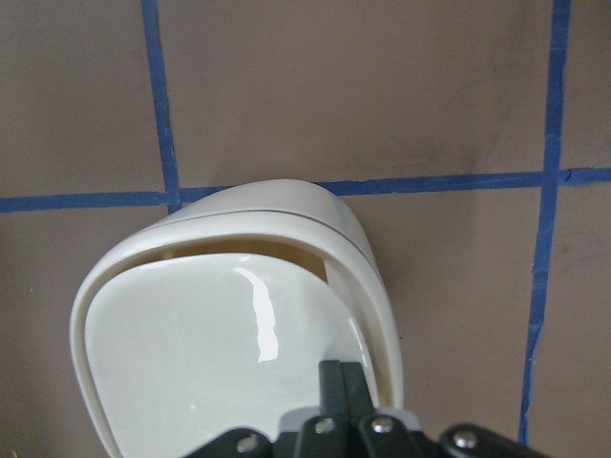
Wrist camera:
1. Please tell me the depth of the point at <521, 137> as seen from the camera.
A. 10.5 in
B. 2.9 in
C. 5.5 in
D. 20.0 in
A. 10.5 in
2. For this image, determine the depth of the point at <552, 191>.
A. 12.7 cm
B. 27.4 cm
B. 27.4 cm
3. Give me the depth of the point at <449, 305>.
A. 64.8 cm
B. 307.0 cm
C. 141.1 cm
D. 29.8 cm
D. 29.8 cm
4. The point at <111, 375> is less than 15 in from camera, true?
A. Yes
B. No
A. Yes
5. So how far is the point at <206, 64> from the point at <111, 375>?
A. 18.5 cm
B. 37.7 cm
A. 18.5 cm
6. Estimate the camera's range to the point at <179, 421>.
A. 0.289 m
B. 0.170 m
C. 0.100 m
B. 0.170 m
